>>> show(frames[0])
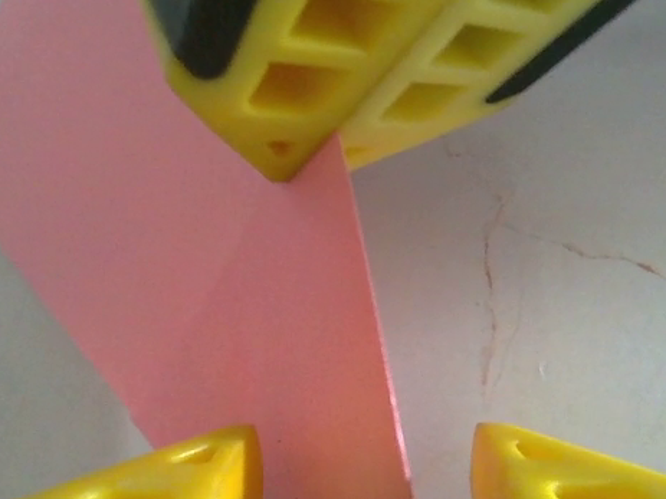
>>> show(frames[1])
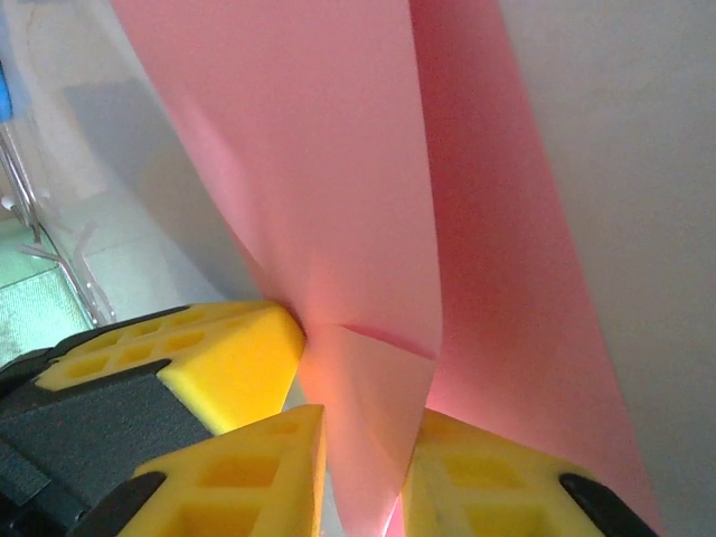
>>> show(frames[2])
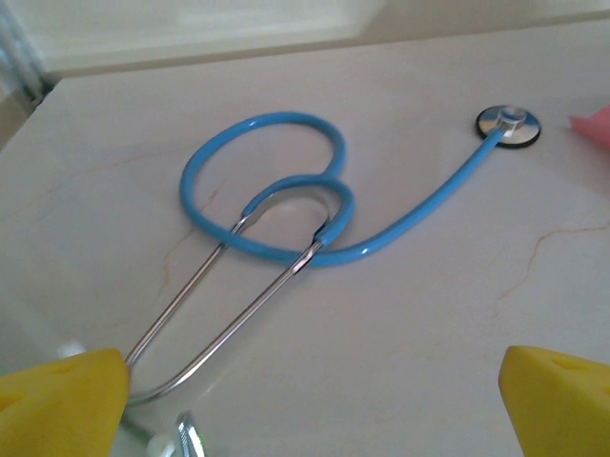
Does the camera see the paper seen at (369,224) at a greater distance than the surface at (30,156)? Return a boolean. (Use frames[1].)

False

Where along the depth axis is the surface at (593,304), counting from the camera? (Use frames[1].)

About 6.3 centimetres from the camera.

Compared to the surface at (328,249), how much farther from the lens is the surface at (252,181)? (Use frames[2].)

4.8 centimetres more distance.

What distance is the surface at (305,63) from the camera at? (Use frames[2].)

I'd say 39.5 centimetres.

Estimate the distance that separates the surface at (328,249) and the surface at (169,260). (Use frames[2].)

They're about 9.7 centimetres apart.

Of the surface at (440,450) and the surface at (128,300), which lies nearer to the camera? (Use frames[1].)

The closer one is the surface at (440,450).

